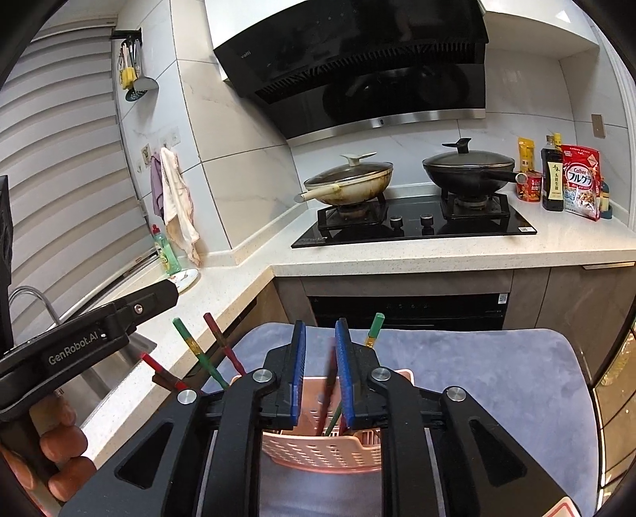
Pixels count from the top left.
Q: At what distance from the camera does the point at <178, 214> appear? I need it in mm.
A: 723 millimeters
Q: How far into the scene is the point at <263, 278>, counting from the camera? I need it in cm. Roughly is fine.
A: 70 centimeters
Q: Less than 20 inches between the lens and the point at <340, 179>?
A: No
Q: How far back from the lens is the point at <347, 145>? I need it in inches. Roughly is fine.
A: 40 inches
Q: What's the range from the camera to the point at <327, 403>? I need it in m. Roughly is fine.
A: 0.24 meters
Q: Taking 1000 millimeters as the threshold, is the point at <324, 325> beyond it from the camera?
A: No
